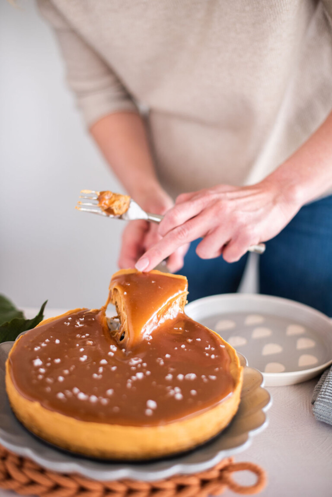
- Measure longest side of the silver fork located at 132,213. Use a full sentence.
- The longest visible dimension of the silver fork located at 132,213 is 20.9 cm.
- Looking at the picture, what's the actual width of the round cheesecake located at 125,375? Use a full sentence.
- To fit around the round cheesecake located at 125,375, the fingers should spread 18.2 cm.
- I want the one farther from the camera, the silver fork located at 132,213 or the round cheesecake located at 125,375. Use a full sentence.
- When the silver fork located at 132,213 and the round cheesecake located at 125,375 are compared by camera distance, the farther is the silver fork.
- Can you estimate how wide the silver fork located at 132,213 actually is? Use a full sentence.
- The width across the silver fork located at 132,213 works out to 2.2 cm.
